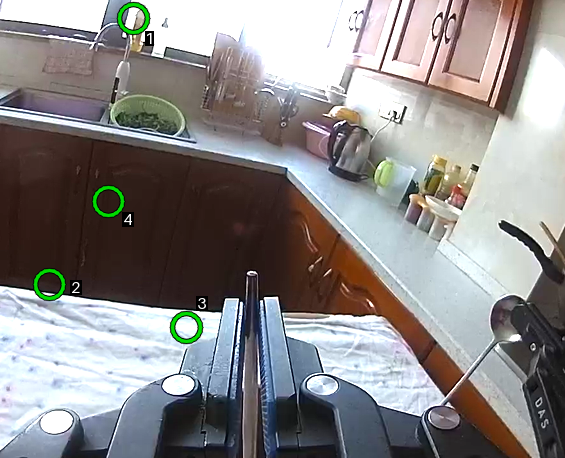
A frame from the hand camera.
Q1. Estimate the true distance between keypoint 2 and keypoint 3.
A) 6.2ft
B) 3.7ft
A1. B

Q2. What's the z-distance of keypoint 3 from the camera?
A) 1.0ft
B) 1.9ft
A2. B

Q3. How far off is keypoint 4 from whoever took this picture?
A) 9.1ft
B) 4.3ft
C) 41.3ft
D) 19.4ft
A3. B

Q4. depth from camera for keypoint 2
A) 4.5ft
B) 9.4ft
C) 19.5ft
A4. A

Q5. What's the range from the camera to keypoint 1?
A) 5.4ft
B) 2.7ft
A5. A

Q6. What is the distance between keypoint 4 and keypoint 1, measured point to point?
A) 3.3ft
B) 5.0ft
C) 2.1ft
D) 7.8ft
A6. A

